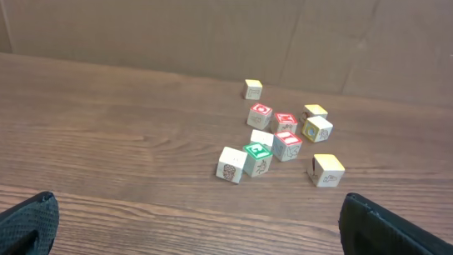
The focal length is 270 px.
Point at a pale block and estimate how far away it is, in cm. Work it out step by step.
Location: (325, 171)
Edge pixels: (325, 154), (325, 187)
Apparent size = 187 − 154 = 33 px
Physical size ≈ 4.2 cm
Distance from the camera = focal length × physical size / apparent size = 270 × 4.2 / 33 = 34.4 cm
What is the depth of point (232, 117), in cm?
48.1
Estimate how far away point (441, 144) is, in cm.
47.5
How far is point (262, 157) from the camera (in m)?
0.344
